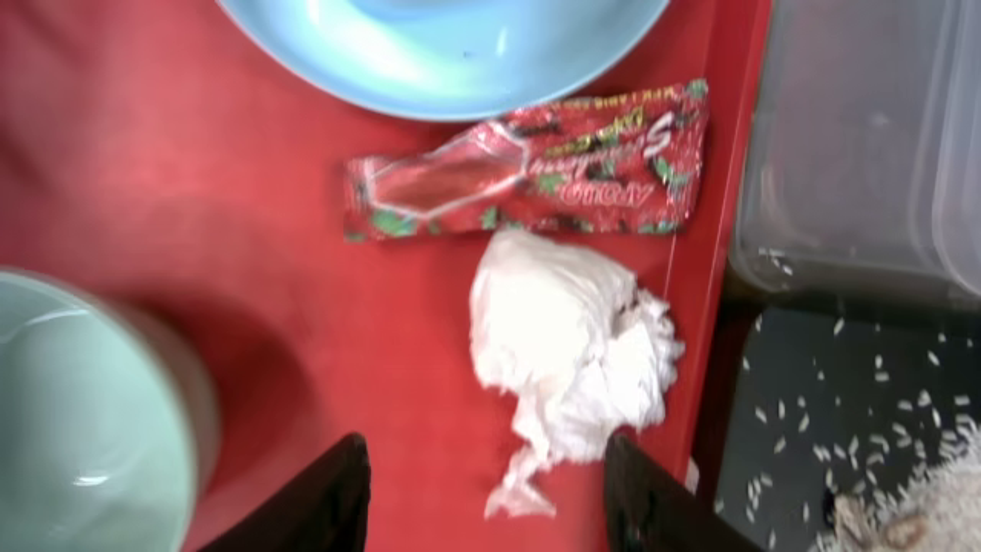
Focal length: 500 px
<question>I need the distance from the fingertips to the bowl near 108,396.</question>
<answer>174 mm.</answer>
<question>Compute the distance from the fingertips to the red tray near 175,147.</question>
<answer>It's 172 mm.</answer>
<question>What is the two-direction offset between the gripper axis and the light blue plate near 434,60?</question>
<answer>Move 20 mm to the left and 67 mm up.</answer>
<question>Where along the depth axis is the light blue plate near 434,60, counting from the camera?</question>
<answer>The depth is 187 mm.</answer>
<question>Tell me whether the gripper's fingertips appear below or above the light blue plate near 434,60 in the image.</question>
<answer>In the image, the gripper's fingertips are below the light blue plate near 434,60.</answer>
